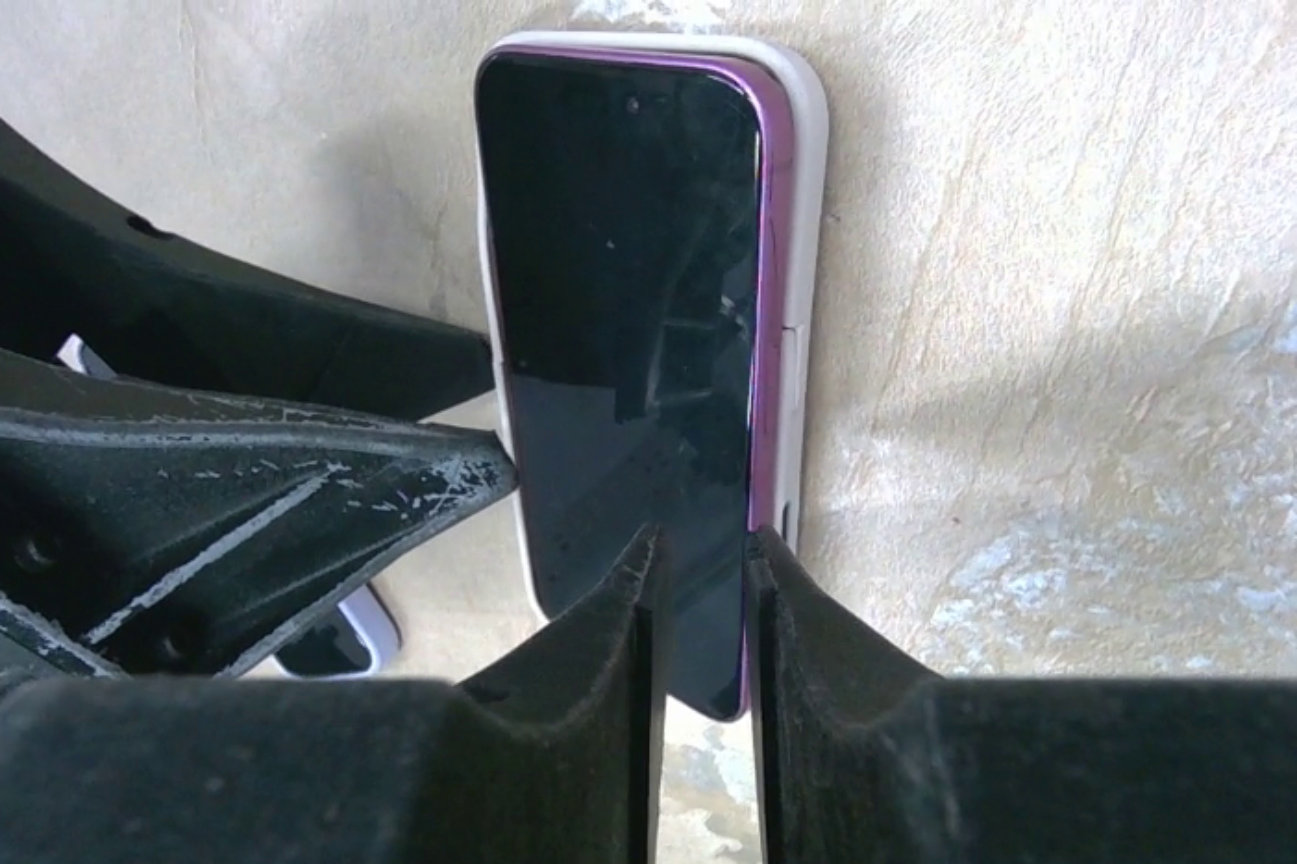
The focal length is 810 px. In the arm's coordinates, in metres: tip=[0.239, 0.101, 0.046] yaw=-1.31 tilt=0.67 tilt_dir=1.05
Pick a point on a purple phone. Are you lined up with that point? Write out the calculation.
Purple phone: at (633, 139)
Where the gripper would land if lowered vertically: (748, 502)
Error right in the picture: about -0.020 m
Error up in the picture: about 0.068 m
Picture right, in the arm's axes = (cos(yaw), sin(yaw)) = (cos(-1.31), sin(-1.31)) = (0.258, -0.966)
Picture up, in the arm's axes = (-sin(yaw), cos(yaw)) = (0.966, 0.258)
Move = error right * picture right + error up * picture up = -0.020 * (0.258, -0.966) + 0.068 * (0.966, 0.258) = (0.061, 0.037) m
Goal = tip + move = (0.239, 0.101) + (0.061, 0.037) = (0.300, 0.138) m
Distance to move = sqrt(0.061^2 + 0.037^2) = 0.071 m
Lined up (within 0.02 m)? 0.071 >= 0.02, so no
